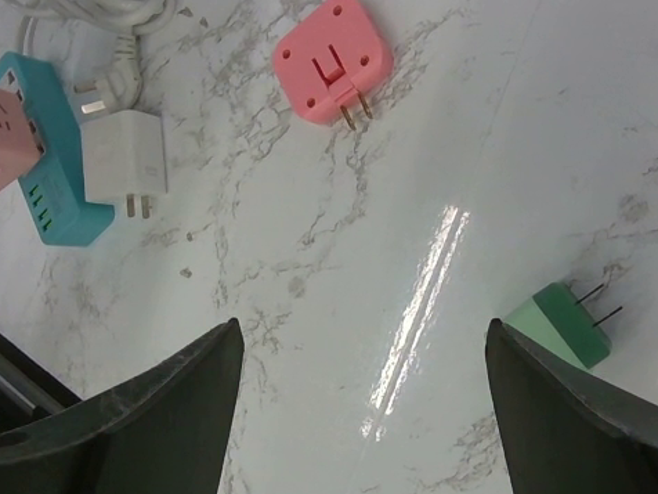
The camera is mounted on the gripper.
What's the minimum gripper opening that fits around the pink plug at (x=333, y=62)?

0.066 metres

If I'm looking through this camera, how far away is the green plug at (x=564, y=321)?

0.245 metres

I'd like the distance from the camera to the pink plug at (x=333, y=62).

0.309 metres

